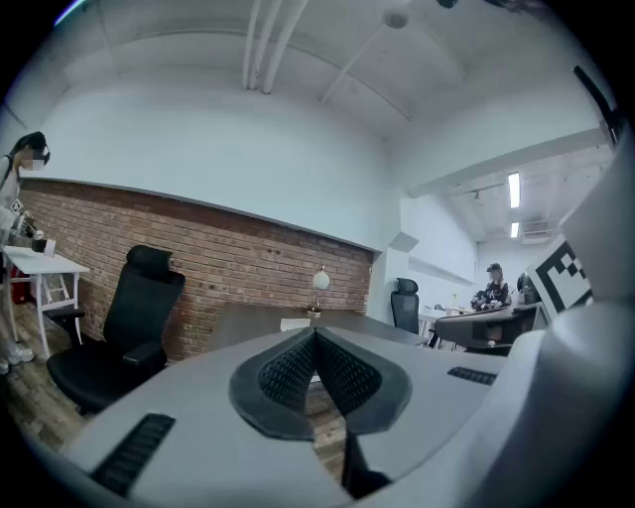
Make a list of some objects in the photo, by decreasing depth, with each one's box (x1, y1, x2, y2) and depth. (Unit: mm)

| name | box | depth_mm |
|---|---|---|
| white folding table | [419, 309, 446, 337] | 1721 |
| black office chair | [391, 278, 419, 334] | 1385 |
| white paper | [281, 318, 311, 331] | 766 |

